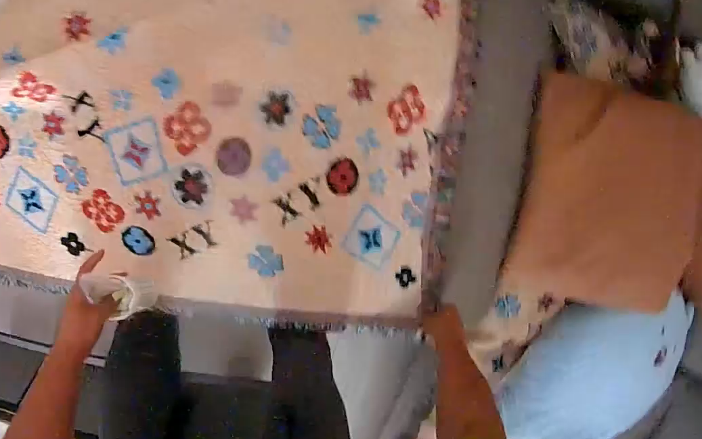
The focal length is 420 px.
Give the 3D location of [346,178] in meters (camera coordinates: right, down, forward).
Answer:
(-0.007, -0.057, 0.589)

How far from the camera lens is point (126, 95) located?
46.9 cm

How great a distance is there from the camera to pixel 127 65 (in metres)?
0.45

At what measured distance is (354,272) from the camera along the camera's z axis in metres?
0.67

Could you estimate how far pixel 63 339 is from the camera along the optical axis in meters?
0.40

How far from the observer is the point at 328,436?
0.61 meters

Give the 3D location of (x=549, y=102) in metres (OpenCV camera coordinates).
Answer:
(0.361, -0.192, 0.655)

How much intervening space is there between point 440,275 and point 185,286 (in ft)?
1.39

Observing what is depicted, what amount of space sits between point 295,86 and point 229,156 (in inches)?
5.11

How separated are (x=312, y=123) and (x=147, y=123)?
222 mm

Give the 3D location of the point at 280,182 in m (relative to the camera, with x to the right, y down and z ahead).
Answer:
(-0.097, -0.051, 0.570)

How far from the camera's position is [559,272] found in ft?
2.60

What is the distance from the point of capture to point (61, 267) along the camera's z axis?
0.57 m

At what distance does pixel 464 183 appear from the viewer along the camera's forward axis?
0.65m

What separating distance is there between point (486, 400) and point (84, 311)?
52.9cm

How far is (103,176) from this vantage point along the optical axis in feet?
1.66
